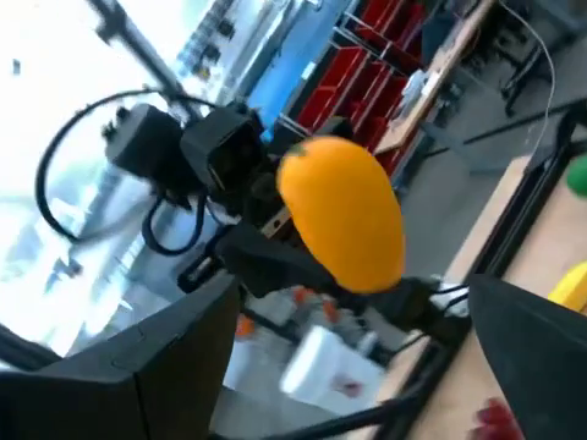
How far is it, along the gripper's heading, from the fingertips to the rounded orange-red mango at (333,181) (mm)? About 89 millimeters along the axis.
In the wrist camera image, what side-to-side and up-down translation aligns the tool tip with the rounded orange-red mango at (333,181) (mm)? About 2 millimeters to the left and 8 millimeters up.
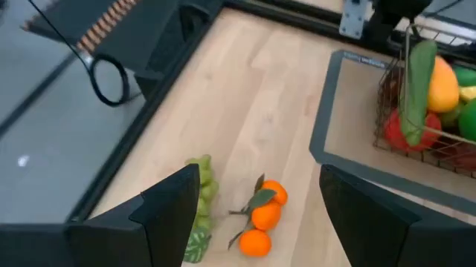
How far is it, along the gripper's heading, from the fingertips to the cucumber at (412,107) (mm)? About 248 millimeters along the axis.
In the wrist camera image, what side-to-side and up-down translation aligns the tool tip with the leaf at (263,196) (mm)? About 22 millimeters to the right and 139 millimeters down.
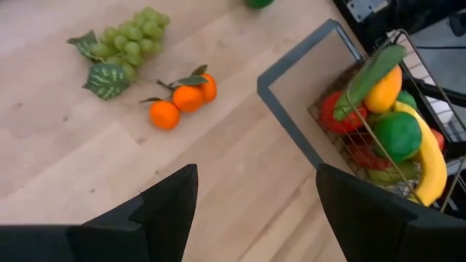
How far is it, along the gripper's heading, from the fingertips to the green leaf at (107,84) (mm)? About 208 millimeters along the axis.
In the wrist camera image, what side-to-side and up-down translation aligns the tool tip with the banana at (432,183) (mm)? About 313 millimeters to the right and 151 millimeters down.
